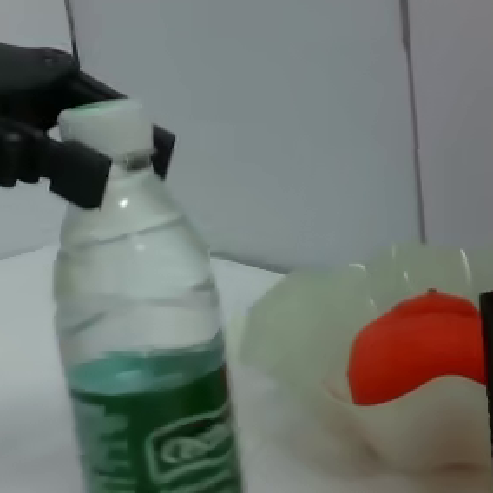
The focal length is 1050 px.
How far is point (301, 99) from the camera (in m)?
0.743
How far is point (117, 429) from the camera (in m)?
0.373
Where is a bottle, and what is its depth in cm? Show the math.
Pixel: (141, 337)
Opposite edges: (66, 370), (222, 345)
Size in the image = sqrt((222 - 66)^2 + (370 - 345)^2) = 158 px
Actual size ≈ 5.7 cm
Distance from the camera = focal length * actual size / size in the image = 1050 * 5.7 / 158 = 37.9 cm
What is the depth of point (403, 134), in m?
0.669
